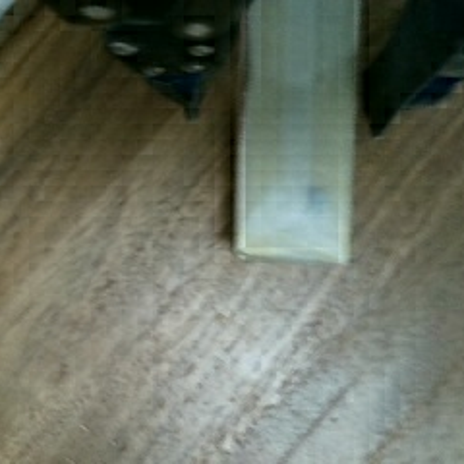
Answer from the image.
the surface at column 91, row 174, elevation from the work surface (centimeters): 0.0
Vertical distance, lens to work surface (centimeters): 19.9
